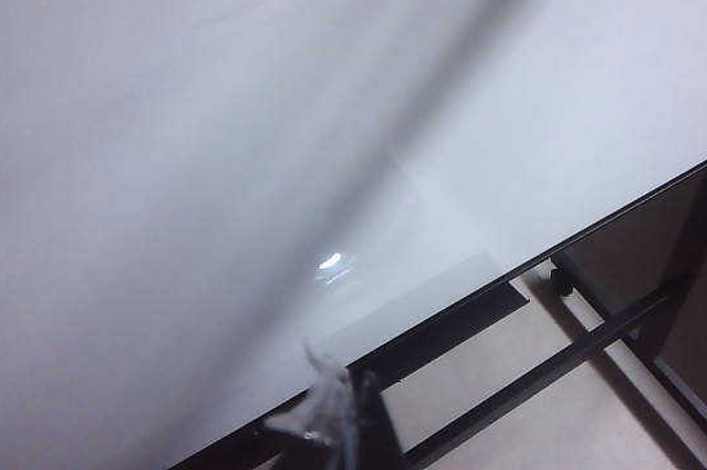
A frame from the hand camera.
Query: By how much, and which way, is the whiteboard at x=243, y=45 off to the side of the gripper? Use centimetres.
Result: Just about 7.4 cm to the left.
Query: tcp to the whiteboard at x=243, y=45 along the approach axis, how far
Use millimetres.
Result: 215 mm forward.
